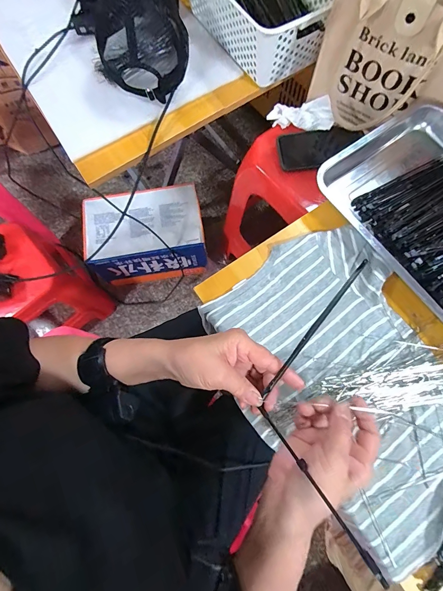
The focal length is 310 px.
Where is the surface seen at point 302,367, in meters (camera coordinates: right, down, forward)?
(0.107, 0.095, 0.404)

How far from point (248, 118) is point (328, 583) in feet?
4.74

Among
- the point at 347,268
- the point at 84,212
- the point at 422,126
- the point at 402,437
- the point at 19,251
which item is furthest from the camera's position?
the point at 84,212

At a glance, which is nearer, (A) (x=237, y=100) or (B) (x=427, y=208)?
(B) (x=427, y=208)

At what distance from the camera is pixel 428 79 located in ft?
1.53

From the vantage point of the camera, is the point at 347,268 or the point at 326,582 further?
the point at 326,582

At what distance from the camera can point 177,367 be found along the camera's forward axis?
0.31m

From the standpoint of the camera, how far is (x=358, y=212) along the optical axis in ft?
1.50

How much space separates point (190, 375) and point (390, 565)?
312 mm

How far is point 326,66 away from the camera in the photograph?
21.00 inches

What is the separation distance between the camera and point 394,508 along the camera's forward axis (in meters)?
0.36

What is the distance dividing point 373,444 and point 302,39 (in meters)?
0.63

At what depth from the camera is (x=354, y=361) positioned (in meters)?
0.40

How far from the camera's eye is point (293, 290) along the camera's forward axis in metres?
0.43

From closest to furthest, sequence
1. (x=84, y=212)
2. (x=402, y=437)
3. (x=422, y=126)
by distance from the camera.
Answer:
1. (x=402, y=437)
2. (x=422, y=126)
3. (x=84, y=212)

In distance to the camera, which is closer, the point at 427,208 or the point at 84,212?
the point at 427,208

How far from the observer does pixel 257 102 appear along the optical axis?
1076mm

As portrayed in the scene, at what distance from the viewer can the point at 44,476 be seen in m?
0.27

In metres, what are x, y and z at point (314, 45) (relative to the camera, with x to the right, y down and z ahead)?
(0.168, -0.454, 0.554)

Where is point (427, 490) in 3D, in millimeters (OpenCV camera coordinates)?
(243, 229, 359)

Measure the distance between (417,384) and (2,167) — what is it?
1446 millimetres

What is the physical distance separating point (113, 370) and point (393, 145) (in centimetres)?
54.1

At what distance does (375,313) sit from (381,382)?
0.09m
